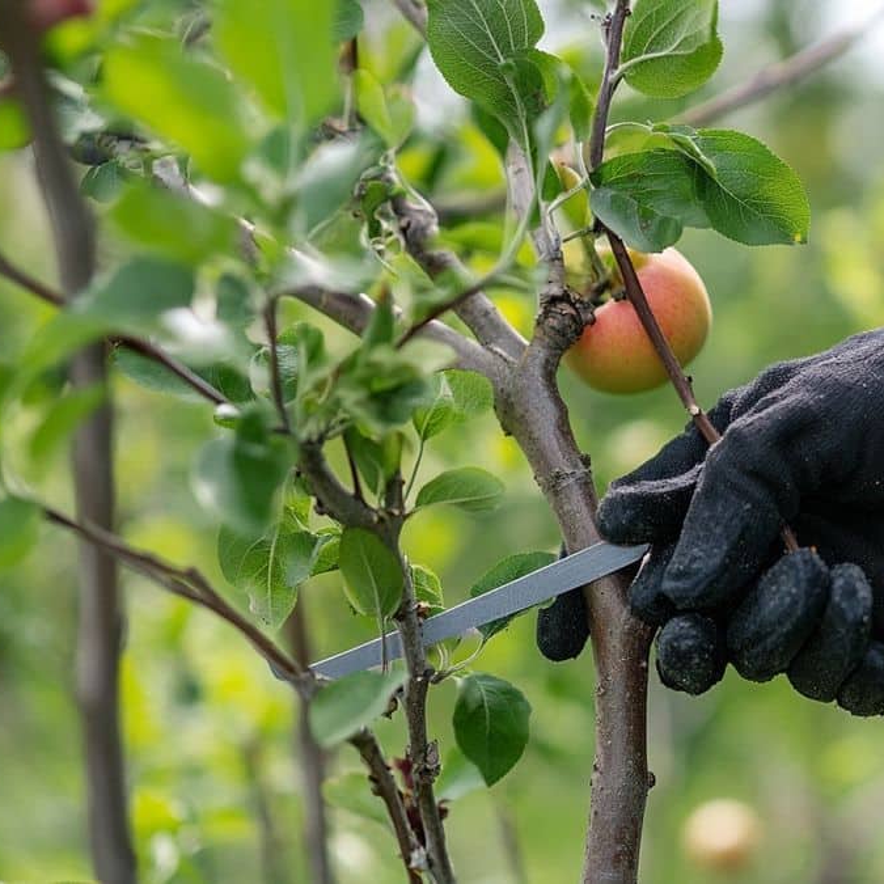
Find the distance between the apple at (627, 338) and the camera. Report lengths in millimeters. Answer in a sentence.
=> Looking through the camera, the apple at (627, 338) is about 731 mm away.
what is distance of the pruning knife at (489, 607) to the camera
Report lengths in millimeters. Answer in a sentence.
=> The camera sees the pruning knife at (489, 607) at a depth of 670 mm.
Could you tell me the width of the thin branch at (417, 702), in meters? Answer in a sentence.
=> Edge to edge, the thin branch at (417, 702) spans 0.006 m.
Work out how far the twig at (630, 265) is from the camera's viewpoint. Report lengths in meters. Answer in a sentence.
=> The twig at (630, 265) appears at a camera distance of 0.713 m.
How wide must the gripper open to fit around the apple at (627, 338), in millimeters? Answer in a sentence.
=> The physical width of the apple at (627, 338) comes out to 51 mm.
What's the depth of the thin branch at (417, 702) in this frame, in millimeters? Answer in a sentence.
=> The thin branch at (417, 702) has a depth from the camera of 642 mm.
